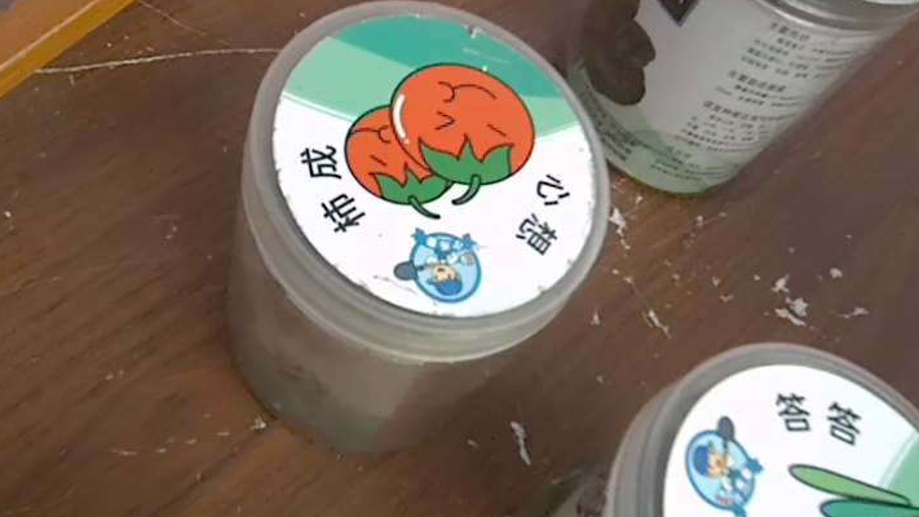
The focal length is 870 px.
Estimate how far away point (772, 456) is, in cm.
18.3
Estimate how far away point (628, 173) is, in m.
0.316
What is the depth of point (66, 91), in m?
0.279
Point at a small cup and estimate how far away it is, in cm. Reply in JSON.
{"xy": [423, 191], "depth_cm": 19.1}
